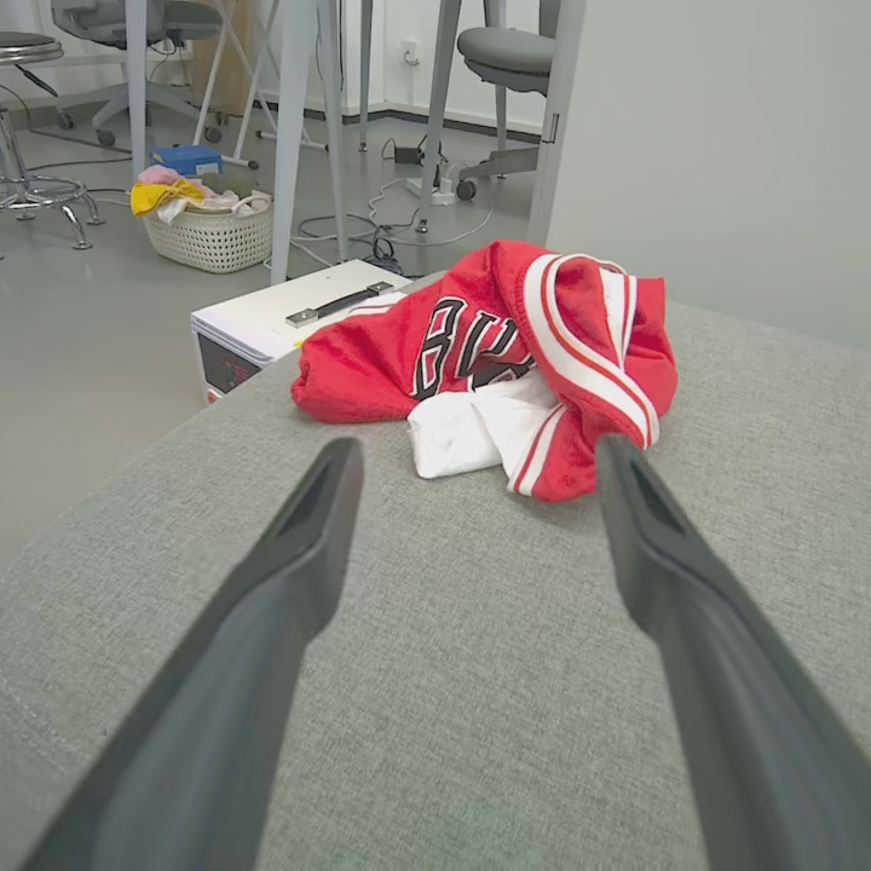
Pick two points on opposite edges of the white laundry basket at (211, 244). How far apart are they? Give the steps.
Actual span ≈ 12.9 cm
Opposite edges: (207, 212), (216, 272)
Span in the image = √((216 - 207)² + (272 - 212)²) = 61 px
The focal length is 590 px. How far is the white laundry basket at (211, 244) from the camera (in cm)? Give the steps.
Depth = focal length · actual span / span in the image = 590 · 12.9 / 61 = 124.8 cm
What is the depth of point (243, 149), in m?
2.364
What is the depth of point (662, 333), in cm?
31.9
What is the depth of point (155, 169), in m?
1.402
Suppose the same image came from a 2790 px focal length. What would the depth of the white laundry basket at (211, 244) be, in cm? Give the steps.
Depth = focal length · actual span / span in the image = 2790 · 12.9 / 61 = 590.0 cm
